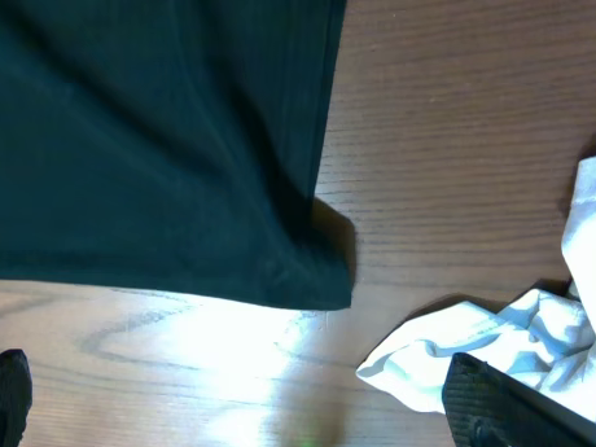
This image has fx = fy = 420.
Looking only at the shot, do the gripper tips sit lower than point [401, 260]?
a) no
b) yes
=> b)
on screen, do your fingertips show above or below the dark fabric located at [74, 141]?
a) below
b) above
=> a)
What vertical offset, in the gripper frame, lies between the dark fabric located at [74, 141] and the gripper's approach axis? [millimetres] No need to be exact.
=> Up by 17 mm
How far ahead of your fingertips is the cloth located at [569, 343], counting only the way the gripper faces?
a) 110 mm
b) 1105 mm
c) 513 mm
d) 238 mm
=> a)
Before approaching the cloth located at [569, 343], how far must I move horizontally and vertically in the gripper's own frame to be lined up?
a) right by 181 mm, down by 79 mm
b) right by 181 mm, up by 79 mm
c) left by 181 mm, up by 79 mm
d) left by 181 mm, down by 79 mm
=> a)
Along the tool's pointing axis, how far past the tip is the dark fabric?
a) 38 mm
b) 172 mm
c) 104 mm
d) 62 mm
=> b)
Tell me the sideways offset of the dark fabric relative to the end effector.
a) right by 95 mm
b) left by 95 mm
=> b)
